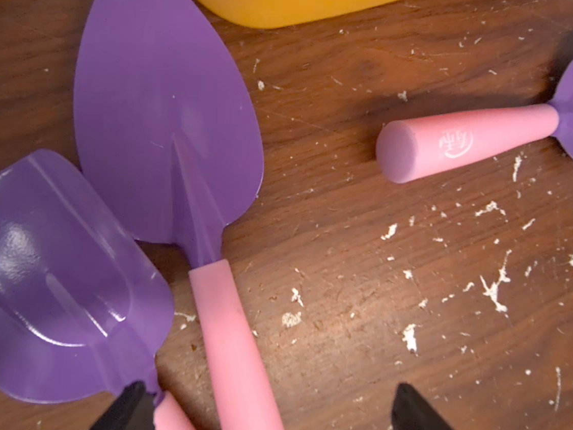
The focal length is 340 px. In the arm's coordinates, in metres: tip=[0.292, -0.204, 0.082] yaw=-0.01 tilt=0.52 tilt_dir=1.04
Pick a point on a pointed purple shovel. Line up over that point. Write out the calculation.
Pointed purple shovel: at (164, 102)
Going straight down, the gripper lands at: (236, 325)
Offset right in the picture ≈ -0.027 m
Offset up in the picture ≈ 0.084 m
Picture right, in the arm's axes = (cos(yaw), sin(yaw)) = (cos(-0.01), sin(-0.01)) = (1.000, -0.010)
Picture up, in the arm's axes = (-sin(yaw), cos(yaw)) = (0.010, 1.000)
Move = offset right · picture right + offset up · picture up = -0.027 · (1.000, -0.010) + 0.084 · (0.010, 1.000) = (-0.026, 0.084) m
Target = tip + move = (0.292, -0.204) + (-0.026, 0.084) = (0.266, -0.120) m
Distance to move = √((-0.026)² + 0.084²) = 0.088 m
Lined up before moving (within 0.02 m)? 0.088 ≥ 0.02, so no
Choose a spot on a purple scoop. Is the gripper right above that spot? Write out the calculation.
Purple scoop: at (27, 265)
Going straight down, the gripper lands at: (236, 325)
Offset right in the picture ≈ -0.075 m
Offset up in the picture ≈ 0.026 m
Picture right, in the arm's axes = (cos(yaw), sin(yaw)) = (cos(-0.01), sin(-0.01)) = (1.000, -0.010)
Picture up, in the arm's axes = (-sin(yaw), cos(yaw)) = (0.010, 1.000)
Move = offset right · picture right + offset up · picture up = -0.075 · (1.000, -0.010) + 0.026 · (0.010, 1.000) = (-0.075, 0.027) m
Target = tip + move = (0.292, -0.204) + (-0.075, 0.027) = (0.217, -0.177) m
Distance to move = √((-0.075)² + 0.027²) = 0.080 m
Lined up (within 0.02 m)? 0.080 ≥ 0.02, so no
